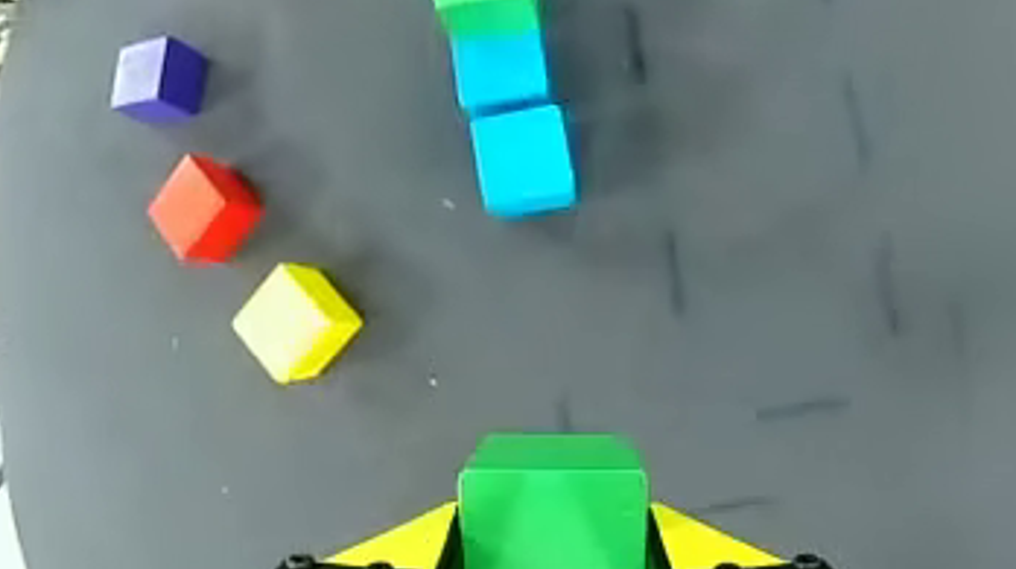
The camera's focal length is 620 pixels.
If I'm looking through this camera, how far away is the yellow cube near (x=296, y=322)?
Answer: 19.5 centimetres.
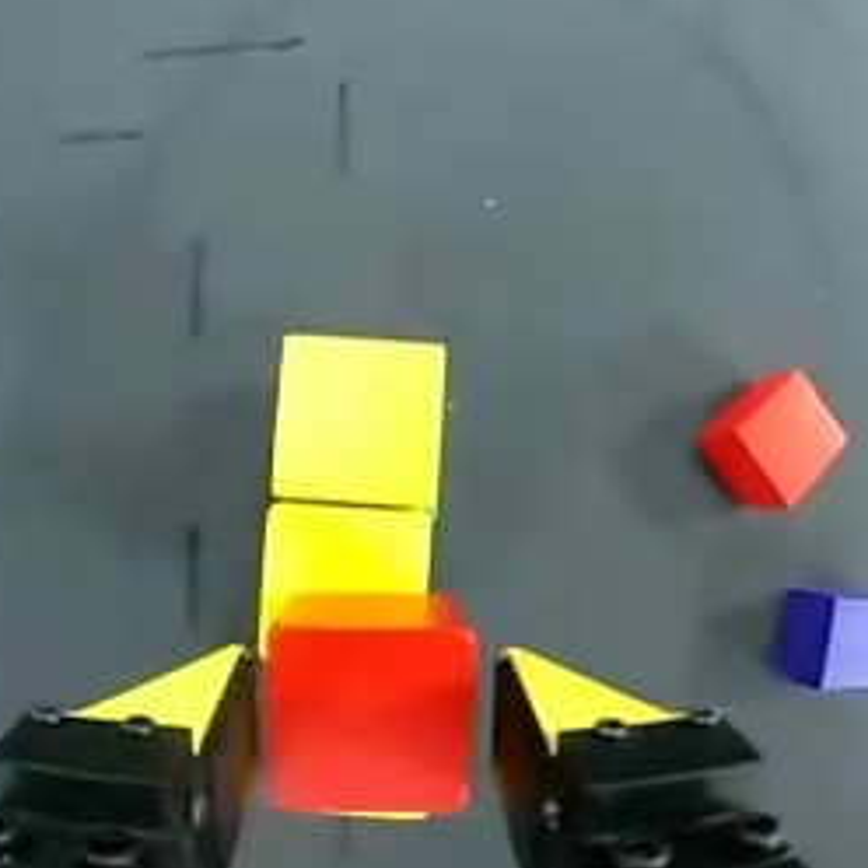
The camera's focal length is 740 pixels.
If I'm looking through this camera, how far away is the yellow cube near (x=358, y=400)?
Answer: 13.4 centimetres.
